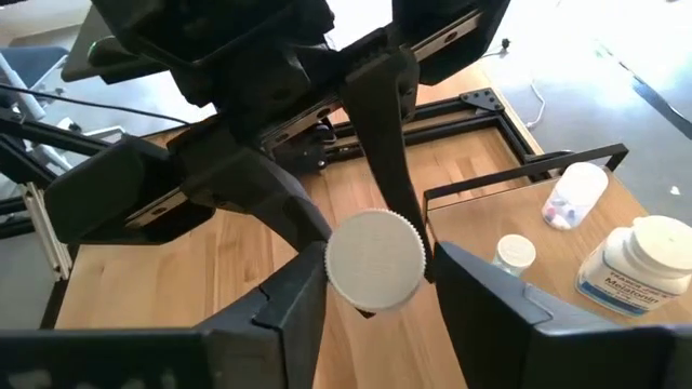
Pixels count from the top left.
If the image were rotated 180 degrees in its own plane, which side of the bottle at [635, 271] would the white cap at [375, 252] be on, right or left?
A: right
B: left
A: right
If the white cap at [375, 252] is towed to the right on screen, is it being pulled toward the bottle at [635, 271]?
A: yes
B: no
A: yes
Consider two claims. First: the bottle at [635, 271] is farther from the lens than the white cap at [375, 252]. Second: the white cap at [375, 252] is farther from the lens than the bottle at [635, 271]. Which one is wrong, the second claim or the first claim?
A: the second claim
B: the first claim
A: the second claim
